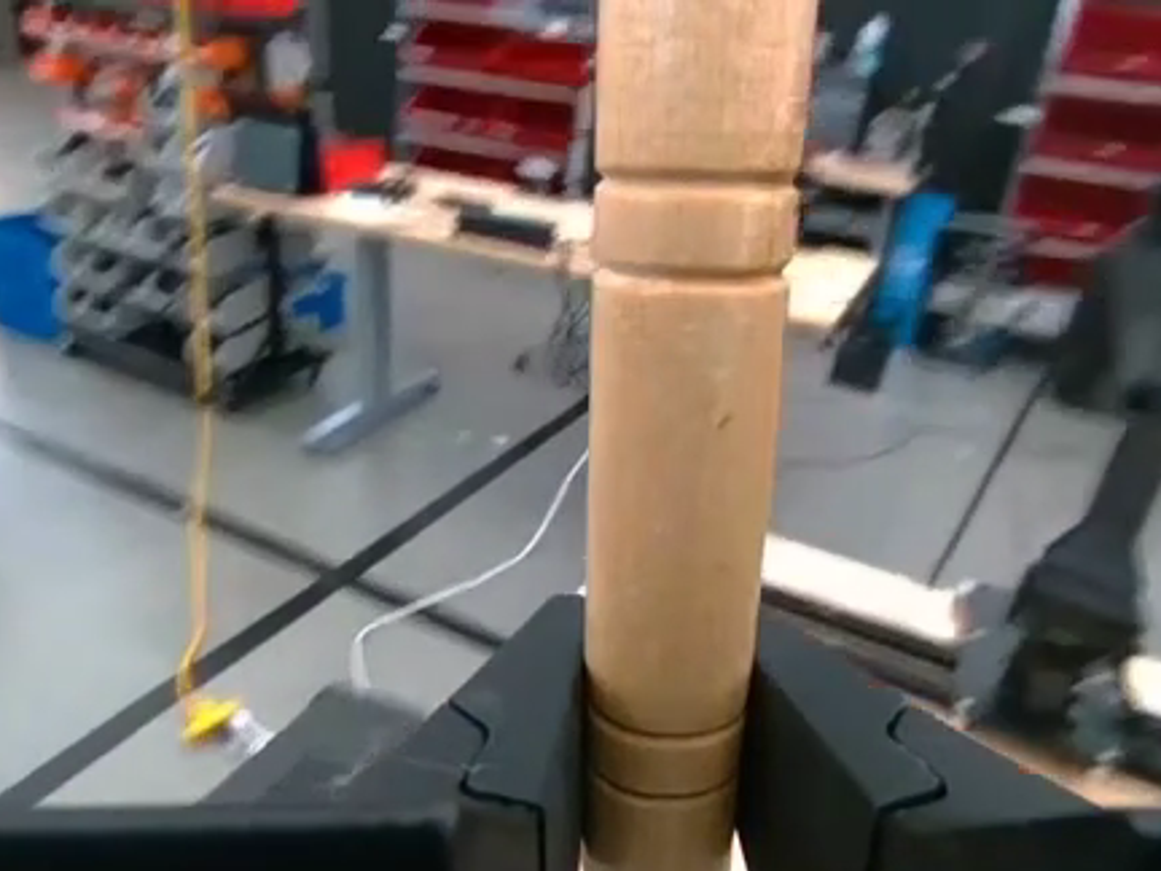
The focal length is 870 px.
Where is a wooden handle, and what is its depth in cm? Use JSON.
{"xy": [708, 57], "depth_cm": 6.4}
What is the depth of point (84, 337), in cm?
323.6
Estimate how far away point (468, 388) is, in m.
3.42
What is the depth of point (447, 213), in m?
2.48
